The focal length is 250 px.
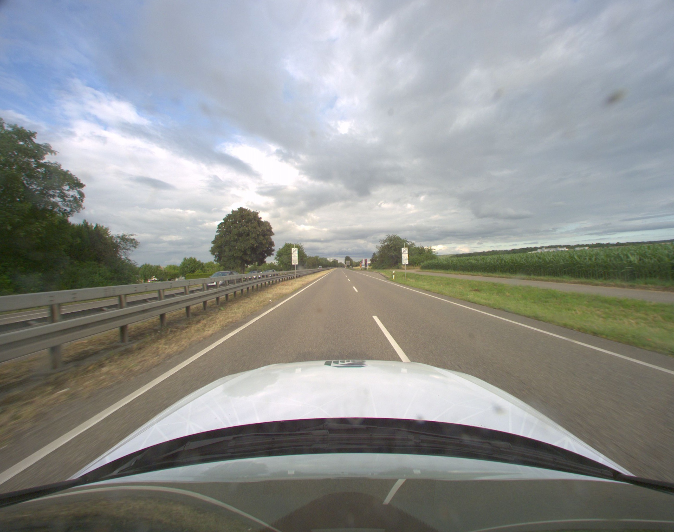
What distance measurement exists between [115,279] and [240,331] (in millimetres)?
21522

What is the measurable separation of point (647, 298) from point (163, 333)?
52.2 feet

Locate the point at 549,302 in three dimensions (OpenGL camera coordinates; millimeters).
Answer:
(8498, -1549, -10317)

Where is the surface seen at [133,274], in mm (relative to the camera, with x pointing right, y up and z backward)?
(-18498, -894, -22383)

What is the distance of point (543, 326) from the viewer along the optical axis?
20.0ft

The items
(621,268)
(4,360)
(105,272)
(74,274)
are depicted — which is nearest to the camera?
(4,360)

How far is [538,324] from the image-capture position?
632 cm

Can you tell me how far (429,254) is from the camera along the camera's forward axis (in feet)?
199

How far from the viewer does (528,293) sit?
12.3 m

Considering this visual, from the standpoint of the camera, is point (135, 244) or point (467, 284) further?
point (135, 244)

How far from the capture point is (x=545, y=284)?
587 inches

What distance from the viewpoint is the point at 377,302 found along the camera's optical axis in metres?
10.7

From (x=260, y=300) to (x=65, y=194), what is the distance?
1642 cm

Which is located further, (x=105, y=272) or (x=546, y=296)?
(x=105, y=272)

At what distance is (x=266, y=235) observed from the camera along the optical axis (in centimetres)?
4994

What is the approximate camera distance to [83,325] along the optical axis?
3866 mm

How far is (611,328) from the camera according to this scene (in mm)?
5521

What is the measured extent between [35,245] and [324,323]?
67.6 ft

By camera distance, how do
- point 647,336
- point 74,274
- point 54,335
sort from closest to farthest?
point 54,335, point 647,336, point 74,274

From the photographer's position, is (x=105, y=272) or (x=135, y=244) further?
(x=135, y=244)

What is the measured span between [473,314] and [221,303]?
976cm

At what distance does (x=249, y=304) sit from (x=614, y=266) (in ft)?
61.1

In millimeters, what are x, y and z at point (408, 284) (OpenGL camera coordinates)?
(5305, -1590, -19893)
